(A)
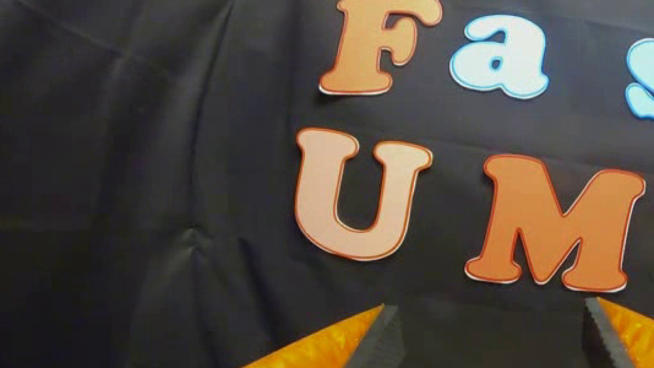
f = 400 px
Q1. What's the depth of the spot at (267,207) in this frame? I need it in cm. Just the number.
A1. 82.5

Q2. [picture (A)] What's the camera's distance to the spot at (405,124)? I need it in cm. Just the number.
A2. 70.0

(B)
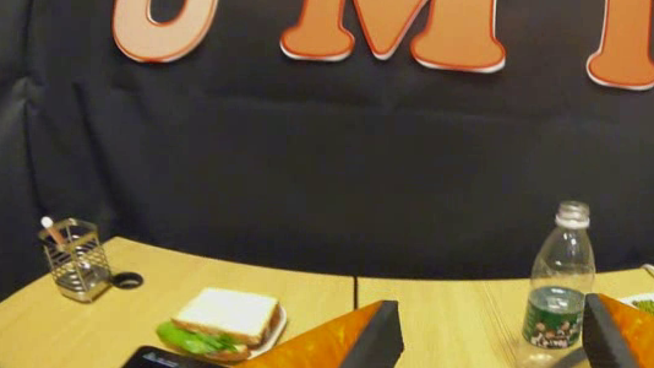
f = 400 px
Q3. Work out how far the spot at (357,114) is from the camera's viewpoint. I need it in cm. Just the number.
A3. 56.2

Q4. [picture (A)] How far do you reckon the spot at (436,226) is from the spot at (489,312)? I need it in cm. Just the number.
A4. 21.4

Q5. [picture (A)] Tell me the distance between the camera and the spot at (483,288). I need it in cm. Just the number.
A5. 65.8

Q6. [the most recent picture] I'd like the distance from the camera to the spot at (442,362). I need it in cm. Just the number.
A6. 35.7

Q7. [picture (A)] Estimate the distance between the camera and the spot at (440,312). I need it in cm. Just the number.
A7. 69.2

